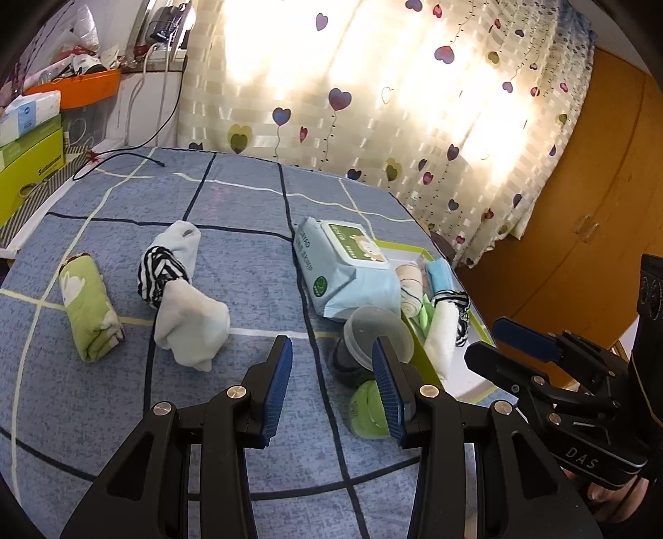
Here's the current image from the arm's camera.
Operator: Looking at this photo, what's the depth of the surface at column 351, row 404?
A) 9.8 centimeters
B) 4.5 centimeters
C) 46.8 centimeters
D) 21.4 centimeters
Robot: D
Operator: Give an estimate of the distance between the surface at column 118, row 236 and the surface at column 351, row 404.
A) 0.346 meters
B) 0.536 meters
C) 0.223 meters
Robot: A
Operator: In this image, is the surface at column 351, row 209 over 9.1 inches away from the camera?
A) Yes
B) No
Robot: A
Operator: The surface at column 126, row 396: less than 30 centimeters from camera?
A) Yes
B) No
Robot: A
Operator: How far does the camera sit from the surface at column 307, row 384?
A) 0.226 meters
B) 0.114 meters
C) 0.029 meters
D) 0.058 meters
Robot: A
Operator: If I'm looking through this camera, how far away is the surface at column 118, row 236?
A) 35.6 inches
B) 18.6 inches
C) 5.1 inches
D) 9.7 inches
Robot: D
